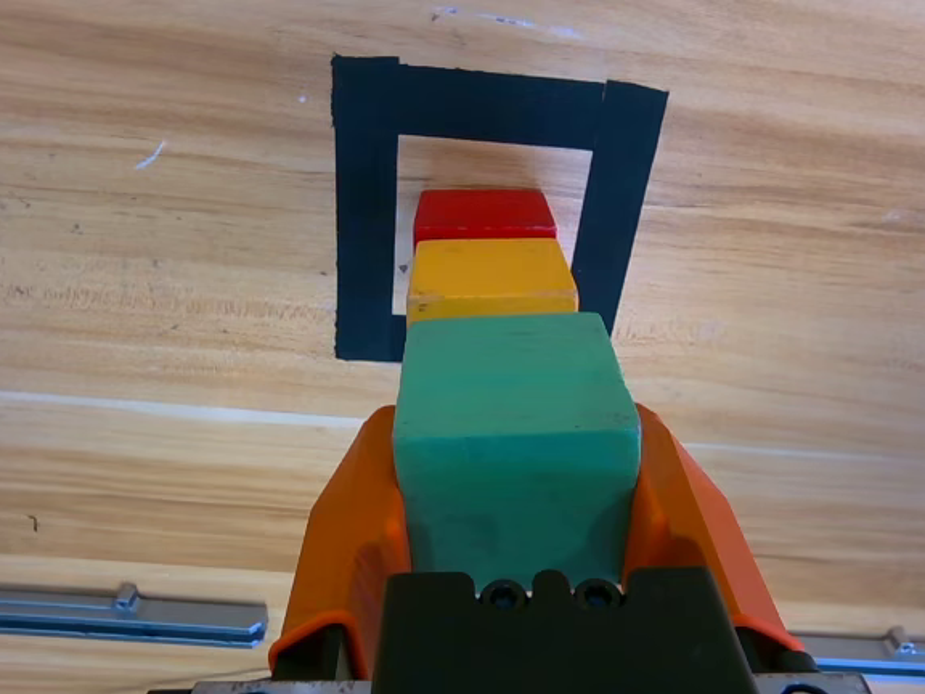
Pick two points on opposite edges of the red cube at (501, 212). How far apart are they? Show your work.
Physical size ~ 4.0 cm
Endpoints: (415, 218), (550, 210)
Apparent size = sqrt((550 - 415)**2 + (218 - 210)**2) = 135 px
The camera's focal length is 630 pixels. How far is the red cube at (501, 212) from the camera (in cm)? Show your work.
Depth = focal length * physical size / apparent size = 630 * 4.0 / 135 = 18.7 cm
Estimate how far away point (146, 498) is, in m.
0.28
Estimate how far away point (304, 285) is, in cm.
22.5
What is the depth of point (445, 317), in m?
0.14
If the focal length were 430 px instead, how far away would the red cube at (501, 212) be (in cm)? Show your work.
Depth = focal length * physical size / apparent size = 430 * 4.0 / 135 = 12.7 cm
